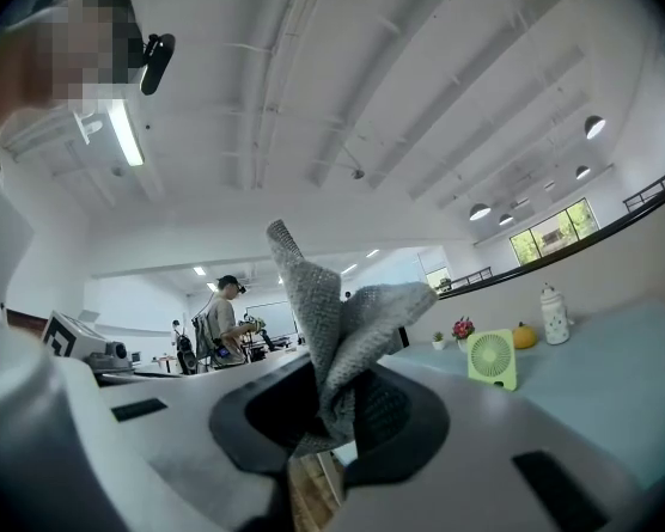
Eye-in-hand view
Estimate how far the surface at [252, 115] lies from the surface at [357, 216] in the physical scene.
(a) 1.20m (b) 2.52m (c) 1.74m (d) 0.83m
b
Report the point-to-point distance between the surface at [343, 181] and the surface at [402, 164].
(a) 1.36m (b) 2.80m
a
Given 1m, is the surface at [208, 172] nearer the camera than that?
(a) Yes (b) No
b
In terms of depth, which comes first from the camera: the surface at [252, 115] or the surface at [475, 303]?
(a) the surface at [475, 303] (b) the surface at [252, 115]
a
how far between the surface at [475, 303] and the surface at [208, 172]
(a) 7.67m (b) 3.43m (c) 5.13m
b
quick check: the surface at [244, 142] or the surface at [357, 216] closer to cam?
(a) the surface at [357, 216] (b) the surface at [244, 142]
b
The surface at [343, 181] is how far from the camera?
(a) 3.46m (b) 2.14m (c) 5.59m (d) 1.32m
a
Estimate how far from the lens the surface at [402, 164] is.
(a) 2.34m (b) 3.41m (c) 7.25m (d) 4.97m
b
